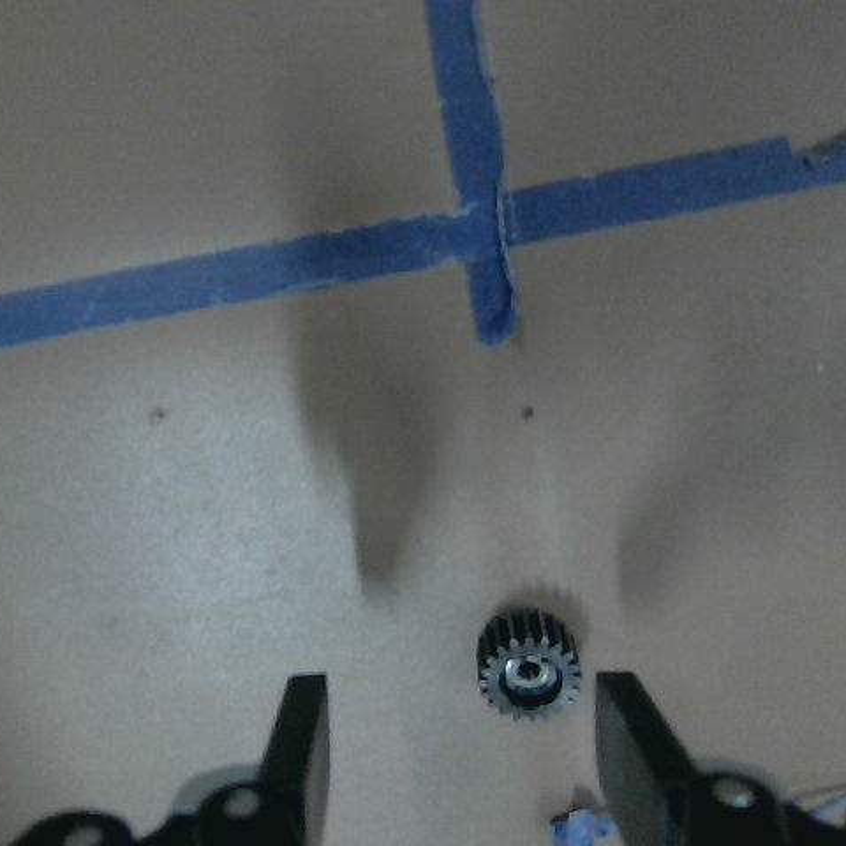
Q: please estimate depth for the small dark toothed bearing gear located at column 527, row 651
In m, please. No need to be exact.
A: 0.17 m.
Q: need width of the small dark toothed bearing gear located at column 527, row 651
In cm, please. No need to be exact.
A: 2 cm.
